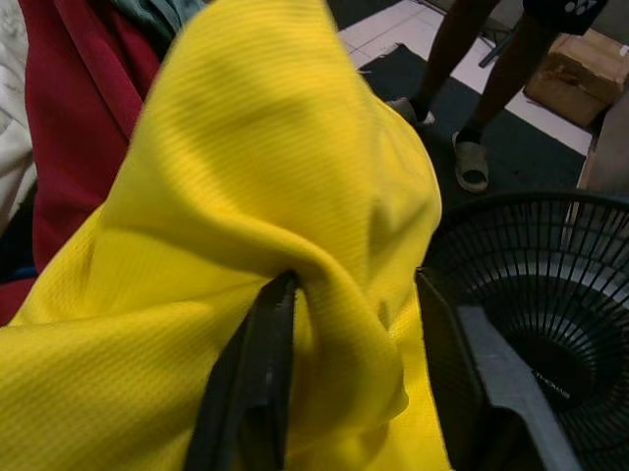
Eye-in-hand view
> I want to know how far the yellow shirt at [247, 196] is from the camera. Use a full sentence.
The estimated depth of the yellow shirt at [247, 196] from the camera is 10.0 cm.
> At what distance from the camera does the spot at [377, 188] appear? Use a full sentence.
The distance from the camera to the spot at [377, 188] is 10.3 cm.
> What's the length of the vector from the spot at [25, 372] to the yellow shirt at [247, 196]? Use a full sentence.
Going straight from the spot at [25, 372] to the yellow shirt at [247, 196] covers 6.0 cm.
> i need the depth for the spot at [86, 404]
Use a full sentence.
As far as I can tell, the spot at [86, 404] is 8.5 cm from the camera.
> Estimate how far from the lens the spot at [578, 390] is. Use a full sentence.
The camera's distance to the spot at [578, 390] comes out to 34.6 cm.
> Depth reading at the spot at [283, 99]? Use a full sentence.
In camera coordinates, the spot at [283, 99] has a depth of 9.3 cm.
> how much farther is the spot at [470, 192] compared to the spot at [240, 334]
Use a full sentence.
The depth gap between the spot at [240, 334] and the farther spot at [470, 192] is 95.8 cm.
